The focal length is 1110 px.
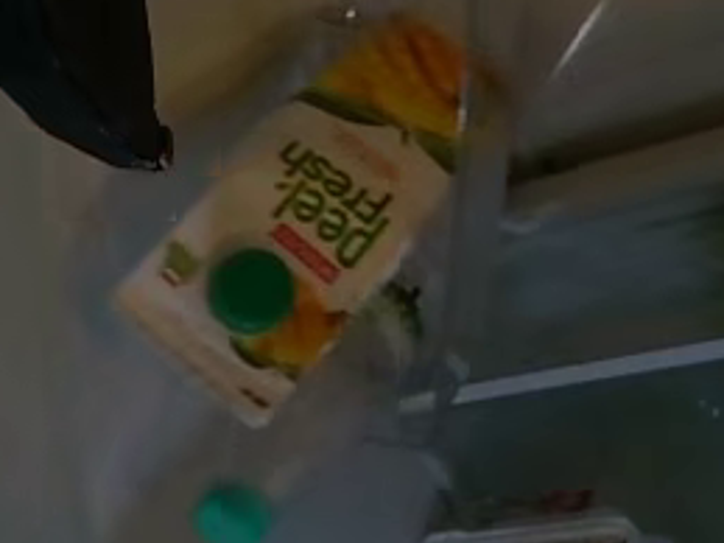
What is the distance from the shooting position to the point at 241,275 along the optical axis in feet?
1.19

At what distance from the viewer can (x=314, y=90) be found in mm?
421

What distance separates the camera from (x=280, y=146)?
0.40 metres

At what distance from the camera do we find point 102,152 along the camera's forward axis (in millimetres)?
105

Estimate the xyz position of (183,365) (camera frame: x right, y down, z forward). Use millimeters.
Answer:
(-57, 30, 356)

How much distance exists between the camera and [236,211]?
375 millimetres

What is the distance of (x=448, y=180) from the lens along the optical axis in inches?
16.83

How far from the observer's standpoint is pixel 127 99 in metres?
0.10

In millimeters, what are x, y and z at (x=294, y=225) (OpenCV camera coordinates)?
(-23, -16, 383)

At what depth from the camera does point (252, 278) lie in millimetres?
364

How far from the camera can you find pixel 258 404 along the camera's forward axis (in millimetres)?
354
